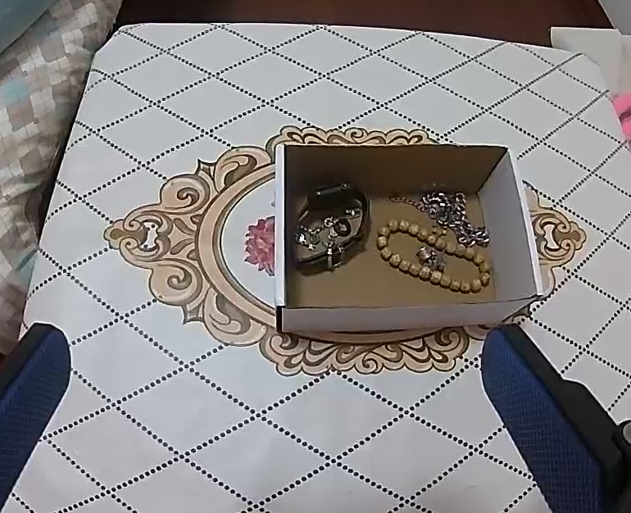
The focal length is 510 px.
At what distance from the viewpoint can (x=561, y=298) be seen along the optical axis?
39.8 centimetres

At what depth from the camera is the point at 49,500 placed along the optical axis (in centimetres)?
31.1

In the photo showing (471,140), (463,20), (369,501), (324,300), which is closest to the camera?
(369,501)

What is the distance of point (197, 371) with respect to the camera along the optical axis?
36.0cm

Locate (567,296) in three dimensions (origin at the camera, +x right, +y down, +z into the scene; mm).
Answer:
(219, 41, 399)

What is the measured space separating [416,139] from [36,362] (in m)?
0.404

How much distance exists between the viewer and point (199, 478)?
13.05 inches

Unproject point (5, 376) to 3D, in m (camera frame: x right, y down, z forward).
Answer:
(-0.060, 0.026, 0.084)

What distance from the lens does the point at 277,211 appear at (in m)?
0.331

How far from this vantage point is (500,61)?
1.606 feet

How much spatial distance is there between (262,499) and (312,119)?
1.057 feet

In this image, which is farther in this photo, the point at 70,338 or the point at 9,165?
the point at 9,165

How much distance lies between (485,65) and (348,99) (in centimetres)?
16.3

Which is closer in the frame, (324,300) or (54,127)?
(324,300)

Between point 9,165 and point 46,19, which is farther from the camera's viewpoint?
point 46,19

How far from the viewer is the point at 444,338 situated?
15.02 inches

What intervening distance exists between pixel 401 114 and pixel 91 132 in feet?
0.957

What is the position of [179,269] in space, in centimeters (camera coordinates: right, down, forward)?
(-10.7, 1.1, 38.6)

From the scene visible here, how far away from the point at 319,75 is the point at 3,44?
326 millimetres

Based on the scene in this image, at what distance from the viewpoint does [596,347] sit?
0.384 m

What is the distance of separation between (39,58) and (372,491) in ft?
1.664

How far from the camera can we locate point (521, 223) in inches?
13.63

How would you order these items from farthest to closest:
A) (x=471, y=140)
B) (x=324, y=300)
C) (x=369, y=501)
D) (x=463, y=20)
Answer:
1. (x=463, y=20)
2. (x=471, y=140)
3. (x=324, y=300)
4. (x=369, y=501)
